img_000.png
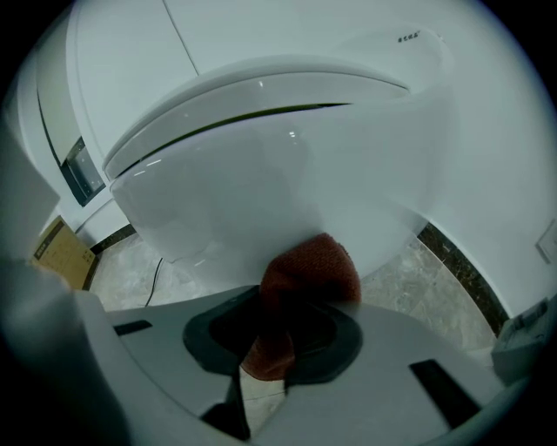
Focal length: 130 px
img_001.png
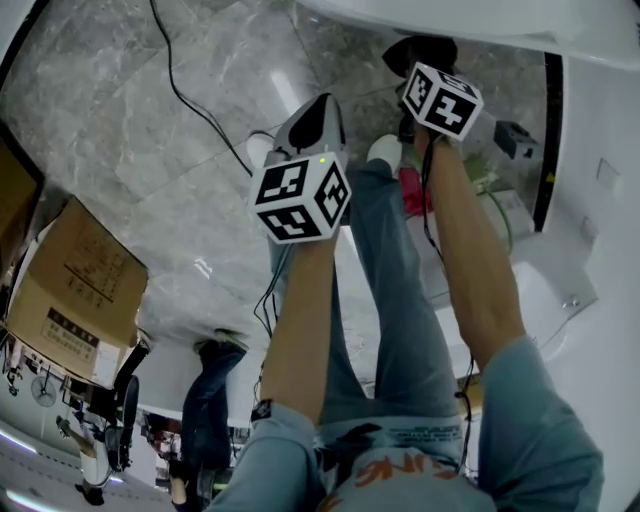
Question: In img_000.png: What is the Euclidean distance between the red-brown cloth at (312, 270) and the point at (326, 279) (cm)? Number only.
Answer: 1.3

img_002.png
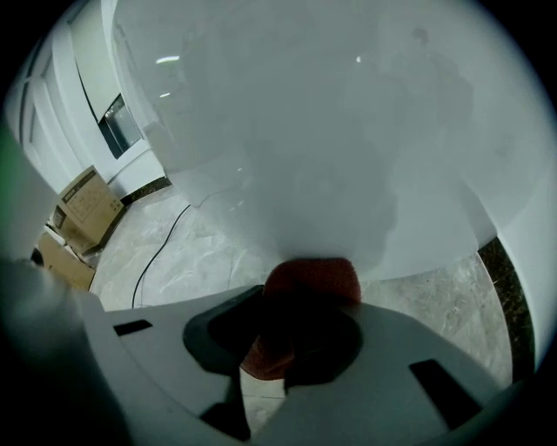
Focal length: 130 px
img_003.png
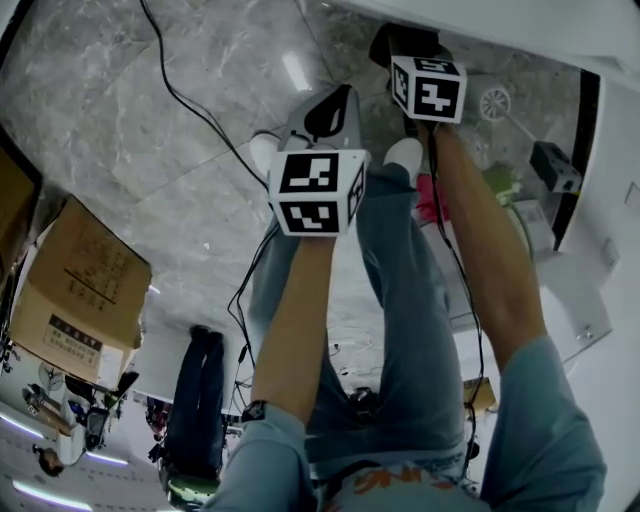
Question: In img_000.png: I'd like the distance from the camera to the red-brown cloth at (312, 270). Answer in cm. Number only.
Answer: 9.0

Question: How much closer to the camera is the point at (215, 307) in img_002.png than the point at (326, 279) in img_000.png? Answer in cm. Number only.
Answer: 2.8

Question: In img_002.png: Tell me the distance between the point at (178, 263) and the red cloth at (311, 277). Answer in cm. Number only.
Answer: 45.6

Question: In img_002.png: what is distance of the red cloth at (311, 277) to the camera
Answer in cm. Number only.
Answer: 8.9

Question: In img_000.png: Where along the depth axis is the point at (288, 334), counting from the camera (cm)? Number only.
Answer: 8.8

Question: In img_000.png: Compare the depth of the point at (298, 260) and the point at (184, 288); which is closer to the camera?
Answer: point at (298, 260)

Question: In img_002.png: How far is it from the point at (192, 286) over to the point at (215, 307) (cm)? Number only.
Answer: 34.4

